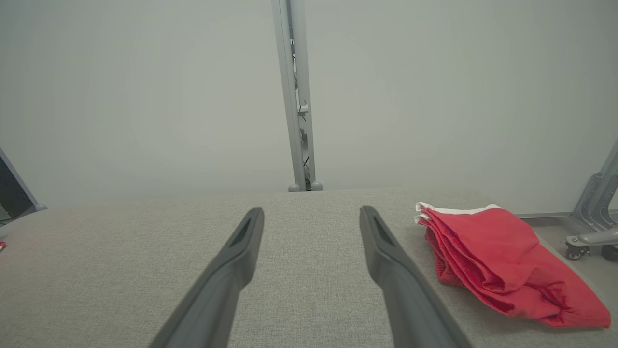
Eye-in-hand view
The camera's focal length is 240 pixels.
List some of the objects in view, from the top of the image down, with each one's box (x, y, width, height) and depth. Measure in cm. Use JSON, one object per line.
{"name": "gray metal frame", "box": [272, 0, 51, 192], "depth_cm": 59.7}
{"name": "folded red cloth", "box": [416, 203, 195, 124], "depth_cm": 25.2}

